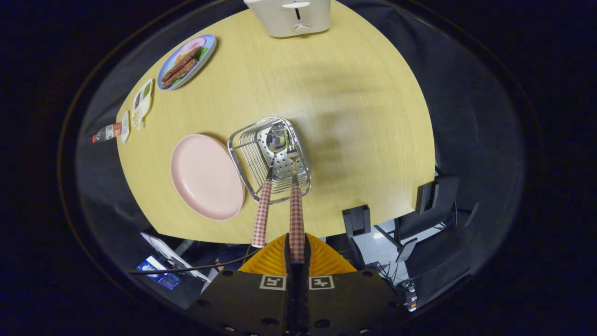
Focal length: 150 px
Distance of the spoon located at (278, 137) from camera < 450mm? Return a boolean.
true
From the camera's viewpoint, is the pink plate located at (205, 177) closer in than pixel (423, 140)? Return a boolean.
false
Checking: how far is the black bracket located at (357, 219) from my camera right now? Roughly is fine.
From the viewpoint of this photo, the black bracket located at (357, 219) is 262mm away.
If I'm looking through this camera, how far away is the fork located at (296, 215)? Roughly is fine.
The fork located at (296, 215) appears at a camera distance of 129mm.
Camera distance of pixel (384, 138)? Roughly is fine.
Seen from the camera, pixel (384, 138) lies at a depth of 220mm.
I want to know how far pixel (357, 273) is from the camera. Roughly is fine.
The distance from the camera to pixel (357, 273) comes out to 62mm.
